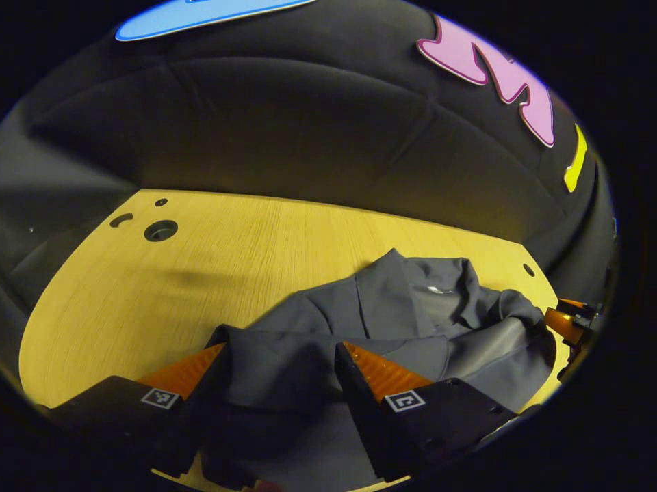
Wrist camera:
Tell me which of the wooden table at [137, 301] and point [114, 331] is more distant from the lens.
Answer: The wooden table at [137, 301], I'd say.
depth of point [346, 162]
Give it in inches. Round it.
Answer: I'd say 12 in.
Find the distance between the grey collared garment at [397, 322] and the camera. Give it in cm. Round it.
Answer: Looks like 23 cm.
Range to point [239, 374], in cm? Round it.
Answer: Depth: 13 cm.
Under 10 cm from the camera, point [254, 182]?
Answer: No
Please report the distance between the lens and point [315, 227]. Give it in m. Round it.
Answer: Roughly 0.34 m.
